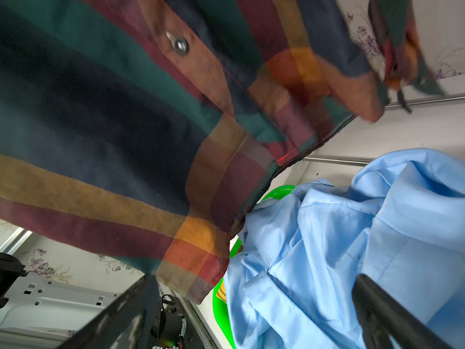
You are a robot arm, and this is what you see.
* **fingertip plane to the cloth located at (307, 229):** 10.0 centimeters
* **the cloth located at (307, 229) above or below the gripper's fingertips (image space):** above
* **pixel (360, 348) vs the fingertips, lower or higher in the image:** lower
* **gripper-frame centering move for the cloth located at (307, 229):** right: 5.8 centimeters, down: 5.6 centimeters
